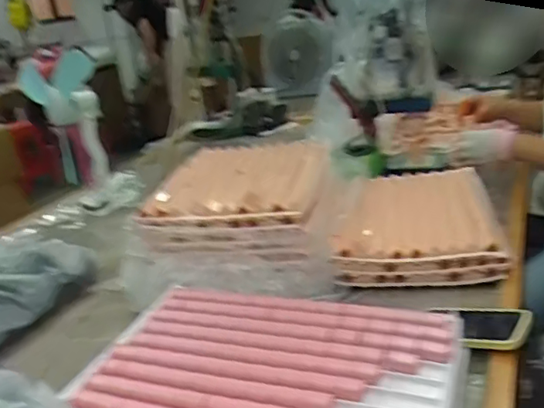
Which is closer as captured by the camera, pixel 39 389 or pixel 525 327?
pixel 39 389

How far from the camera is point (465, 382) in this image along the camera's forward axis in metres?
0.70

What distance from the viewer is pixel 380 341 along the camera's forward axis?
0.68m

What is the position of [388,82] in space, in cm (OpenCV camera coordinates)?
(29.5, -30.8, 139.8)

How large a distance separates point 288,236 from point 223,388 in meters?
0.30

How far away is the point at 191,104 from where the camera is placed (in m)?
2.32

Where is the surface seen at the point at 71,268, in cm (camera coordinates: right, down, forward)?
(-41.1, 13.2, 113.9)

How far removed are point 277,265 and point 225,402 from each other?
31.7 cm

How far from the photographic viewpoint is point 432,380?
0.62 m

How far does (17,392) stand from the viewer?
60.4 cm

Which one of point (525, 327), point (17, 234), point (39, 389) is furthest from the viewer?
point (17, 234)

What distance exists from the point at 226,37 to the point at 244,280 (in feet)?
4.17

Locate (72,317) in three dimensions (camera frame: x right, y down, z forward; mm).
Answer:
(-352, 199, 978)

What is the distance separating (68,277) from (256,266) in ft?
1.32

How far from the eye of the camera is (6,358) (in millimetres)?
916

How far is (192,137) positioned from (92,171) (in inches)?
27.50

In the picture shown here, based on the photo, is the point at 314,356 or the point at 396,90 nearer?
the point at 314,356

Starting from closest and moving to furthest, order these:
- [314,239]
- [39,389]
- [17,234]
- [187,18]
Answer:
[39,389]
[314,239]
[17,234]
[187,18]

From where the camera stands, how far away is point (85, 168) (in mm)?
1515

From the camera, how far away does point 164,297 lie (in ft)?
2.81

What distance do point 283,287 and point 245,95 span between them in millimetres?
1538

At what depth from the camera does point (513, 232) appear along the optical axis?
1.16 metres

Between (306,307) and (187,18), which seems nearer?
(306,307)
